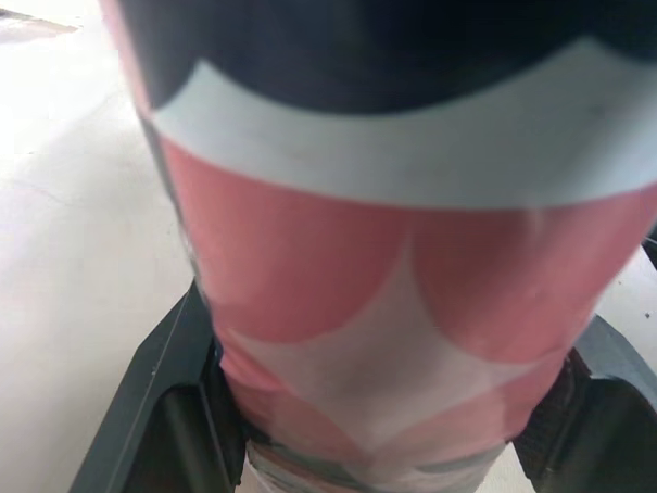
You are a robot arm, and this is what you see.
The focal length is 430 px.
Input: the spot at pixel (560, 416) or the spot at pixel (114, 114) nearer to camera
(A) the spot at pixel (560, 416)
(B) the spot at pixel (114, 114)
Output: A
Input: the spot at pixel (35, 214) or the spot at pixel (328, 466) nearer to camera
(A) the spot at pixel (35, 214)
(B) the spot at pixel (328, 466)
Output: B
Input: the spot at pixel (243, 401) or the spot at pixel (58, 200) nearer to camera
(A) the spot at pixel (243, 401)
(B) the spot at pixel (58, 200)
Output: A
